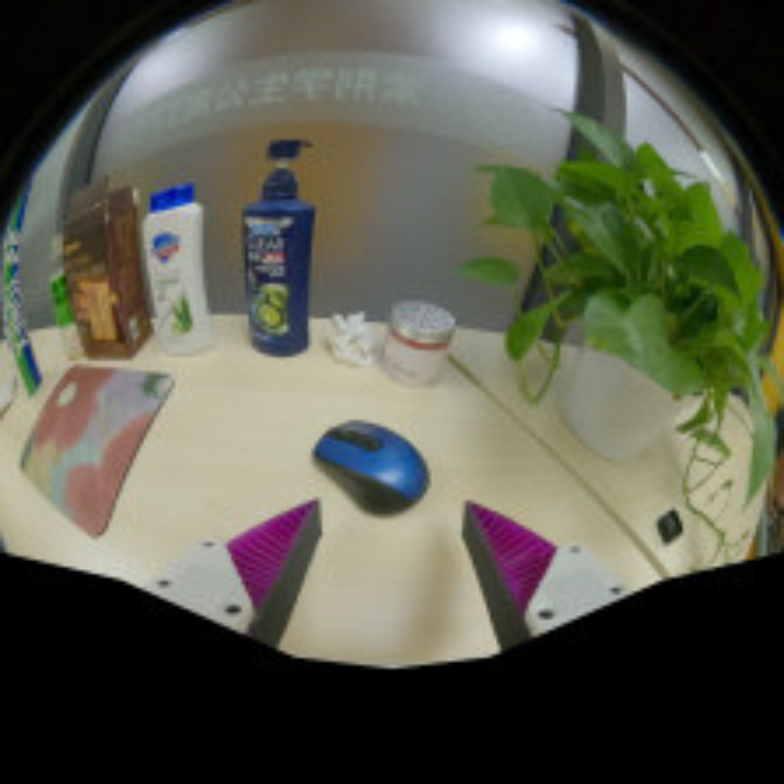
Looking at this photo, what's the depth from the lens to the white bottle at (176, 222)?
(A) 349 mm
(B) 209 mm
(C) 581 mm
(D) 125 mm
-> (B)
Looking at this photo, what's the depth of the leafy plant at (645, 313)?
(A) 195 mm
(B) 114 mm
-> (B)
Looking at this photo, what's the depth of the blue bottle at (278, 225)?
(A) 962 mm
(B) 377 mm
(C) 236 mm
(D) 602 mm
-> (C)
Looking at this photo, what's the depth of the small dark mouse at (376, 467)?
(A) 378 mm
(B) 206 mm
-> (B)
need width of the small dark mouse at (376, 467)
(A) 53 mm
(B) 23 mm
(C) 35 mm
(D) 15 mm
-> (A)
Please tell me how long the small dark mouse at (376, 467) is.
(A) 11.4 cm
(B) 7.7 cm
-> (B)
